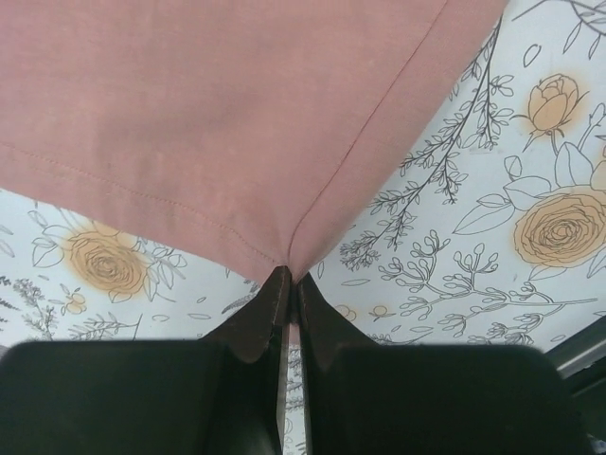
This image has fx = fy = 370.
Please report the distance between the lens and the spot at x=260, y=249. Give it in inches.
6.9
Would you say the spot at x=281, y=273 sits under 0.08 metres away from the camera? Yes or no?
No.
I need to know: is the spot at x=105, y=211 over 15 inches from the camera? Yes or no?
No.
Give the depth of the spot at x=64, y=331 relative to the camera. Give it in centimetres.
23.4
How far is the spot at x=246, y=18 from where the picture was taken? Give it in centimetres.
12.4
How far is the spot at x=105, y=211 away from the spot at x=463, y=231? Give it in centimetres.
16.5
